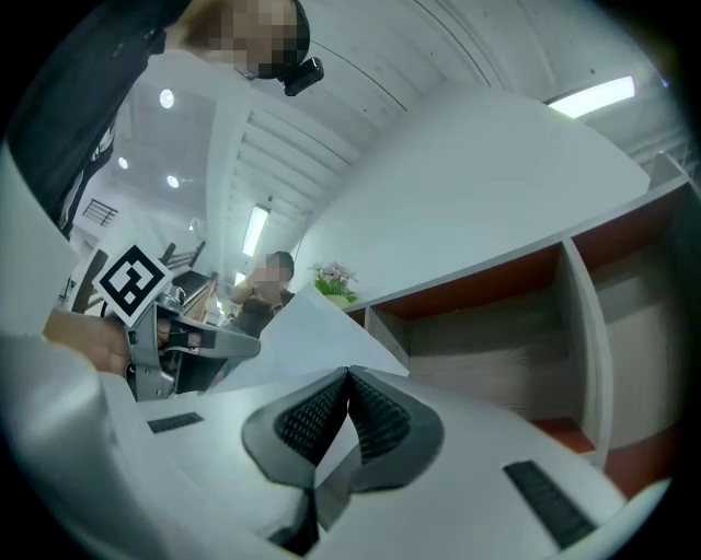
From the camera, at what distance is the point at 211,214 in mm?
2020

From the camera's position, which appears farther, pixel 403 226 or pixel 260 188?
pixel 260 188

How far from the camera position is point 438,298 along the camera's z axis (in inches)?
9.83

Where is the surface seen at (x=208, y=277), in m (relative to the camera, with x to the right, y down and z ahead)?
(-3.317, -0.126, 3.122)

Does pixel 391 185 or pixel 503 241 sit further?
pixel 391 185

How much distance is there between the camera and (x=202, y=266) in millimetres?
3172

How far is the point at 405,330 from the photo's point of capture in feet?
1.183

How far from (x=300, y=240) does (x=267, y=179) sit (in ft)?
2.802

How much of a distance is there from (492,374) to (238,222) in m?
3.022

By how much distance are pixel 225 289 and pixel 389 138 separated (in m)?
4.364

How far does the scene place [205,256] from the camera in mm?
2885

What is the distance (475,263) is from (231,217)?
2920mm

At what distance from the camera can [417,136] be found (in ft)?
2.251

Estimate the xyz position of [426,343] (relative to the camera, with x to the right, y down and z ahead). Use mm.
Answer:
(159, 131, 324)

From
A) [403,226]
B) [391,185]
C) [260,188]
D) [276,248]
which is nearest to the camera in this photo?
[403,226]

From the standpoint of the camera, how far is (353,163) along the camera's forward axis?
145.1 centimetres

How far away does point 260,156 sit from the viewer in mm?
1416
